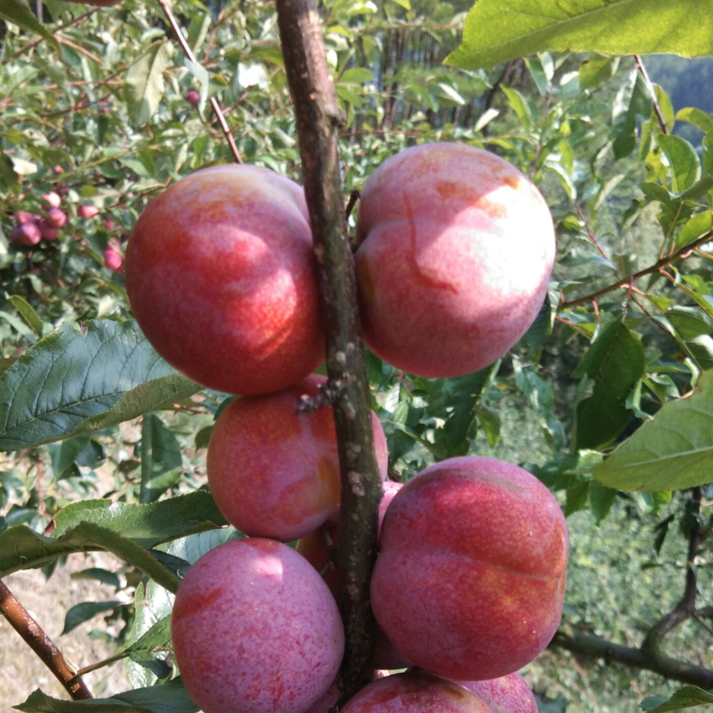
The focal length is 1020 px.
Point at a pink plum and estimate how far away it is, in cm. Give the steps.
Pixel: (451, 257)
Edge pixels: (437, 375), (460, 144)
Span in pixels = sqrt((460 - 437)**2 + (375 - 144)**2) = 232 px
True span ~ 5.0 cm
Depth = focal length * true span / span in pixels = 1020 * 5.0 / 232 = 22.0 cm
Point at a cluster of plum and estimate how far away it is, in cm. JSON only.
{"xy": [282, 595], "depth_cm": 22.3}
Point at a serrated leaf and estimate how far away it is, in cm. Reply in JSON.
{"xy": [78, 387], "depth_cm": 31.1}
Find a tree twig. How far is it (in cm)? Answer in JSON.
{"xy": [338, 304], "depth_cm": 21.8}
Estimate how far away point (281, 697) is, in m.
0.223
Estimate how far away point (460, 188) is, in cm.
22.0
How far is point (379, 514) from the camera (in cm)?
24.0
